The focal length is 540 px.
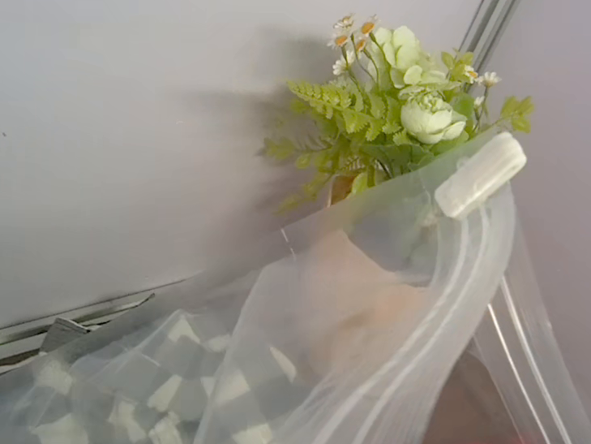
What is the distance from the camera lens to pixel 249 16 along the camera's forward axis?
494mm

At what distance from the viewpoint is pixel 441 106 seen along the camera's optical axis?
1.468ft

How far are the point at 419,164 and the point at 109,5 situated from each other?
25.7 cm

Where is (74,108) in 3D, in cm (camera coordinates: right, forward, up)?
(-17.0, 45.3, 7.9)

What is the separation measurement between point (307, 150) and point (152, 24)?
191mm

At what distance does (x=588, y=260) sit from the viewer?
2.030 feet

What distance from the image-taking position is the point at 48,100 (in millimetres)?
437

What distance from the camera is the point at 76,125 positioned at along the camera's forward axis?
0.461 metres

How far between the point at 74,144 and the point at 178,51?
0.364 feet

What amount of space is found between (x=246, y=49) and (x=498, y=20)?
1.063 ft

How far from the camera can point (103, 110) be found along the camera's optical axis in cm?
46.8

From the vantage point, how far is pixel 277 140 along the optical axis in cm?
60.0

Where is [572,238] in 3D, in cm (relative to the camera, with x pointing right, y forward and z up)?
(33.4, 63.0, -2.1)

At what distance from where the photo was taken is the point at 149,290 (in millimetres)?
631
